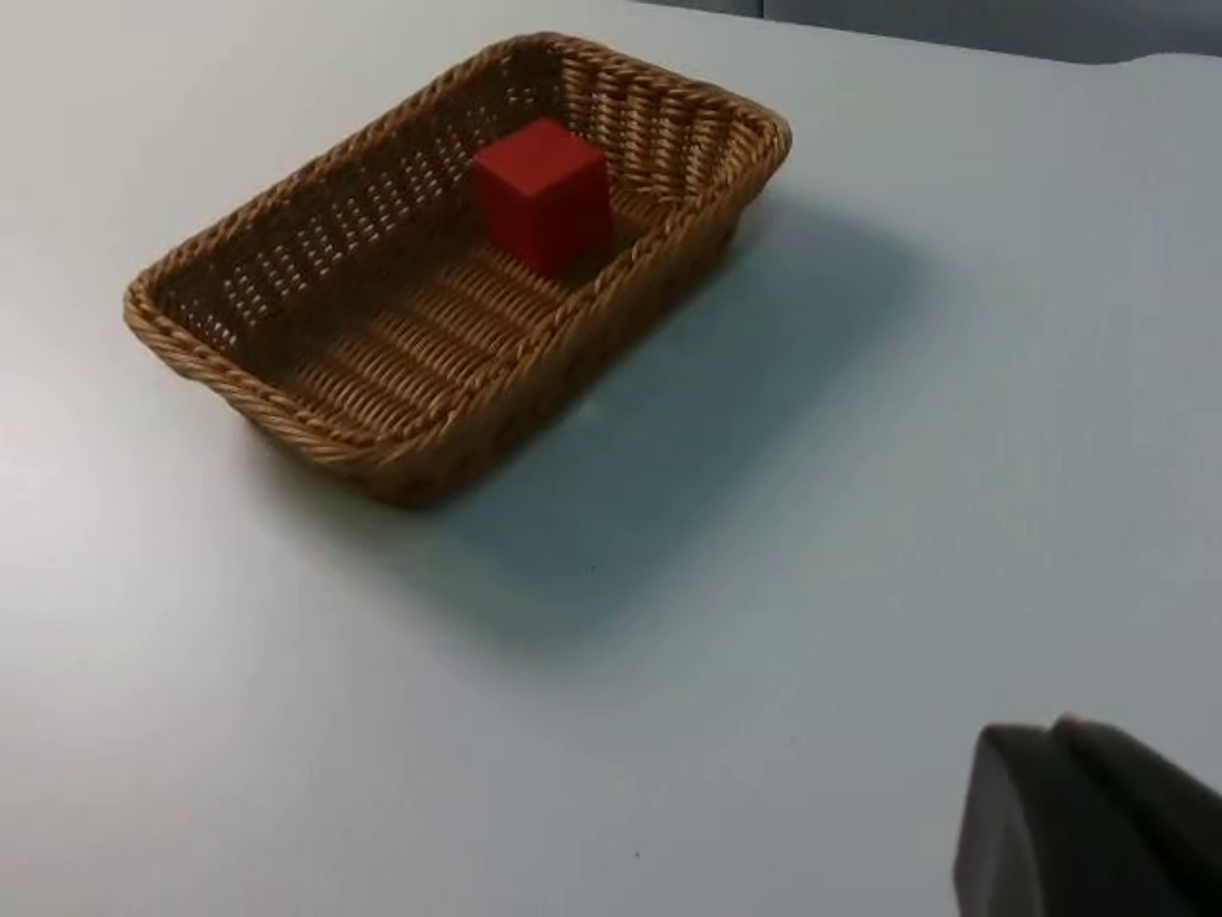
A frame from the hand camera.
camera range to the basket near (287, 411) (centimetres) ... 49
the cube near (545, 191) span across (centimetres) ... 7
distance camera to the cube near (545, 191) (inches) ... 23
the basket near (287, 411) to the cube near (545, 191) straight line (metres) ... 0.18
